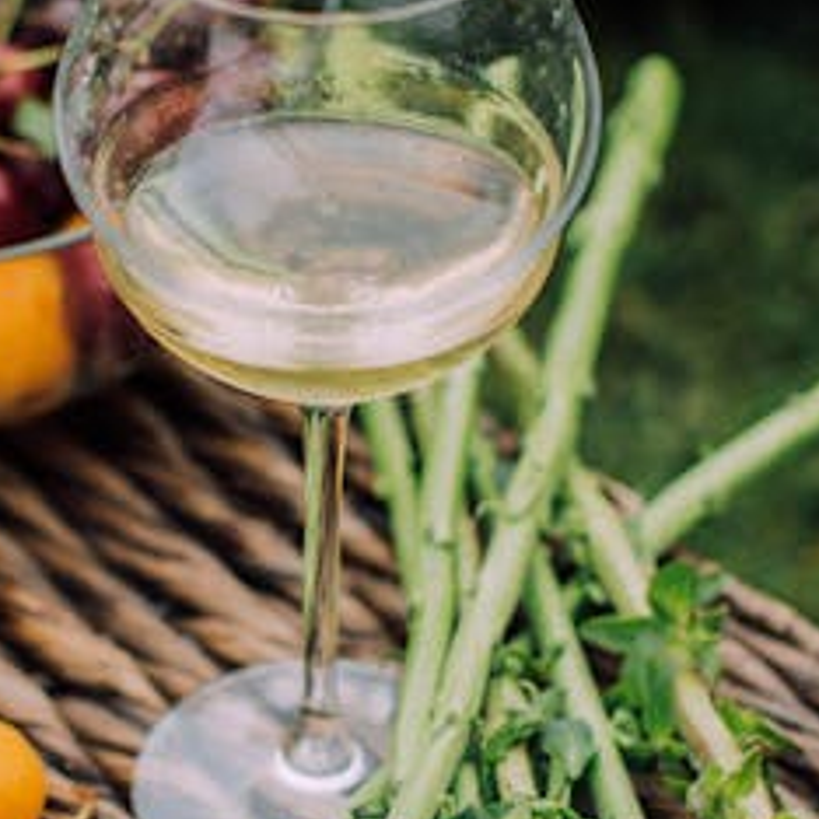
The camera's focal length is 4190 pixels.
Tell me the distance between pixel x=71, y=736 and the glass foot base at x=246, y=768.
4.2 cm.
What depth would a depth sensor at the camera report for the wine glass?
80.9 cm.
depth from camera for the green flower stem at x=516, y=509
89.9 cm.
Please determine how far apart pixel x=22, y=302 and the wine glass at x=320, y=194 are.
13.4 cm.
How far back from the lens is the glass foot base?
89.1 cm.
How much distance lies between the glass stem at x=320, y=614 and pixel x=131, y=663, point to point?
7.4 cm.
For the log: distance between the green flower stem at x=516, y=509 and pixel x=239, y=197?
12.3 cm.
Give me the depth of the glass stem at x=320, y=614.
86.5 cm.
